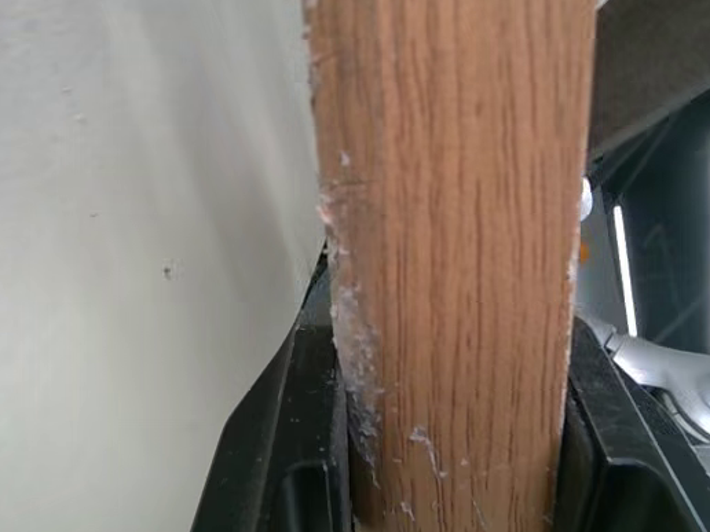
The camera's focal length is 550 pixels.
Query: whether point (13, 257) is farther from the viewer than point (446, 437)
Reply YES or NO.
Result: YES
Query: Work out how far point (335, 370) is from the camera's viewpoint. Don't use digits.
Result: Seven centimetres
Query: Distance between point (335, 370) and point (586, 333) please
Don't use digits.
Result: Four centimetres
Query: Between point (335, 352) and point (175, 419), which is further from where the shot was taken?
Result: Point (175, 419)
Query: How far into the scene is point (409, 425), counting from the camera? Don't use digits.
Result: Six centimetres
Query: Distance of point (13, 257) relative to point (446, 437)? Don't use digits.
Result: Thirteen centimetres
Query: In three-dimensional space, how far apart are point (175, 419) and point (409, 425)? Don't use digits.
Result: Seventeen centimetres
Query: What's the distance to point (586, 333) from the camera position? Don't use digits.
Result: Seven centimetres
